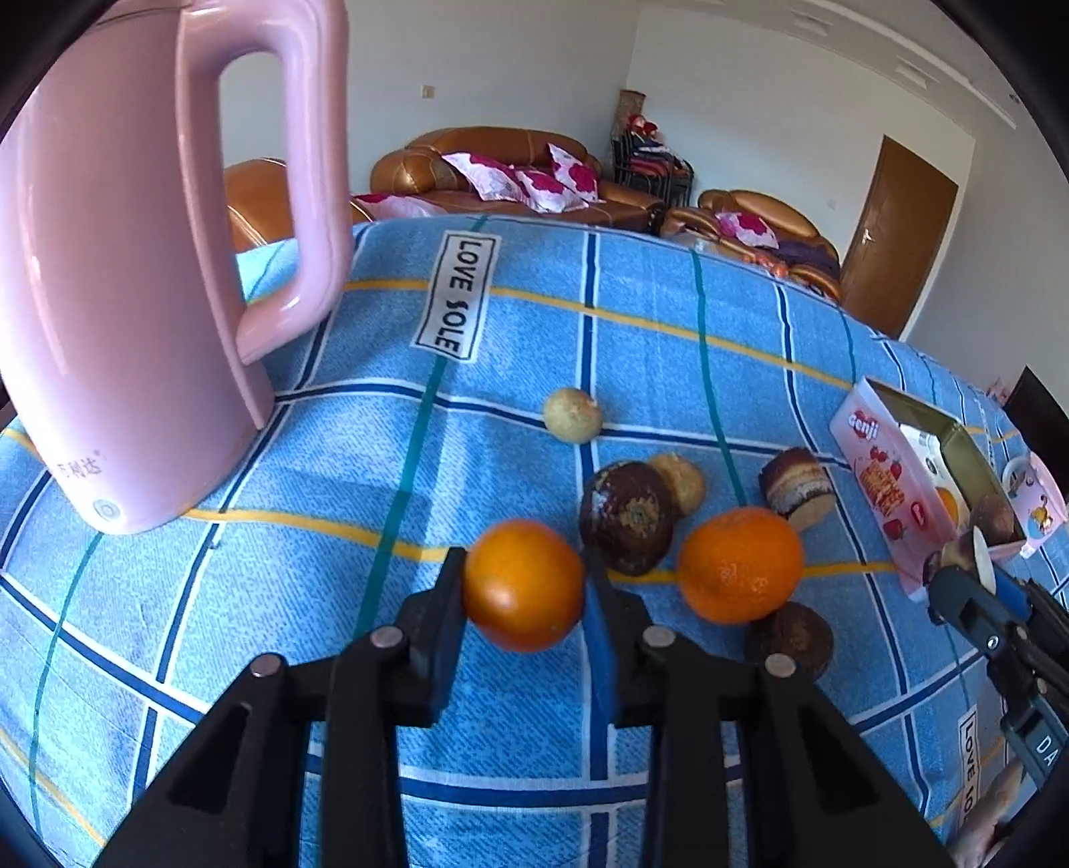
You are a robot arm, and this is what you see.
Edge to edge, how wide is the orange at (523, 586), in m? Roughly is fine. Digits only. 0.04
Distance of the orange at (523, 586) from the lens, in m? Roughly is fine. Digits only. 0.10
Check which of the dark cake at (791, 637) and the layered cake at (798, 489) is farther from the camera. layered cake
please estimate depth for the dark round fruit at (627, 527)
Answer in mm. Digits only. 137
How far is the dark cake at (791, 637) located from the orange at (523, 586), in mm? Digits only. 96
